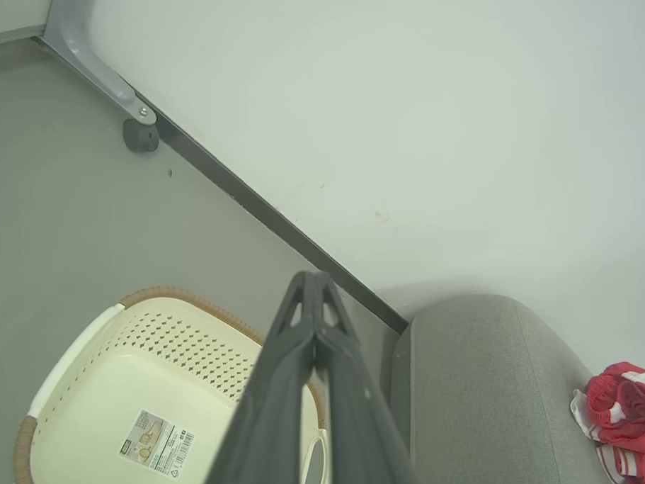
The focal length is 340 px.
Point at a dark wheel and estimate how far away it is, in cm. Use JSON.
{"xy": [141, 135], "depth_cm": 59.3}
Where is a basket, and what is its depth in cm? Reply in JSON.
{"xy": [132, 408], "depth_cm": 44.6}
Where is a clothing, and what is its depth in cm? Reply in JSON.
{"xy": [638, 415], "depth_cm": 48.0}
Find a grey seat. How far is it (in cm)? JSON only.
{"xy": [488, 373], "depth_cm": 59.0}
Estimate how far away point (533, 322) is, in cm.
65.6
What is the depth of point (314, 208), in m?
0.720
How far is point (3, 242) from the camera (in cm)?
41.8
